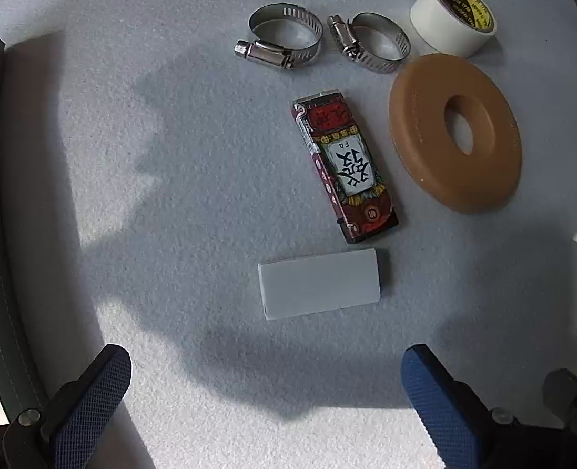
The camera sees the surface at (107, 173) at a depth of 149 mm.
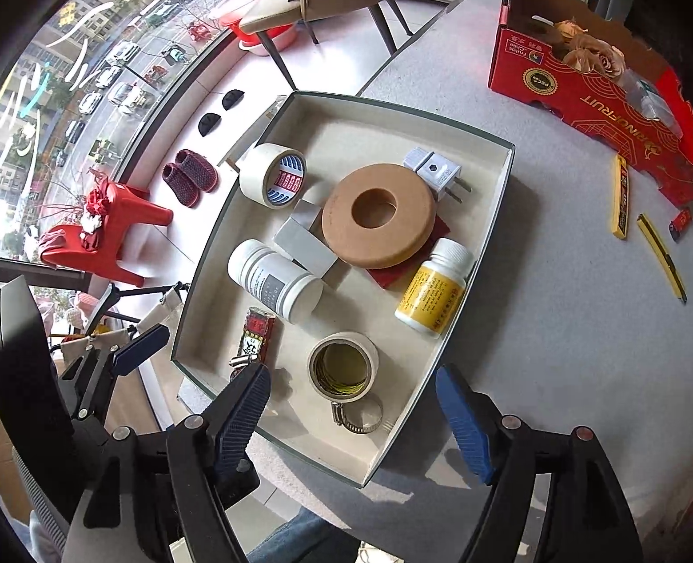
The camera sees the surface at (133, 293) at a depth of 534 mm.
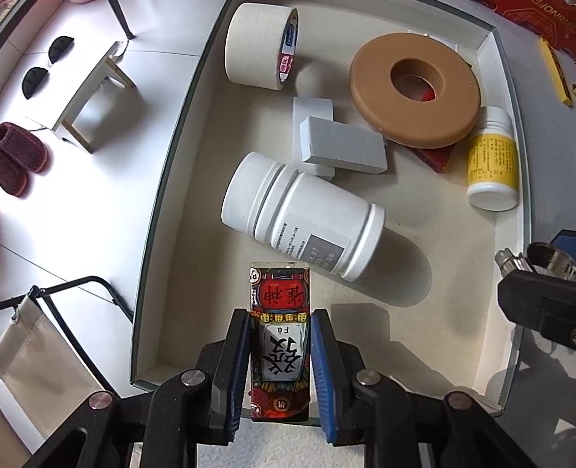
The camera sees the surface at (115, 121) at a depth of 713 mm.
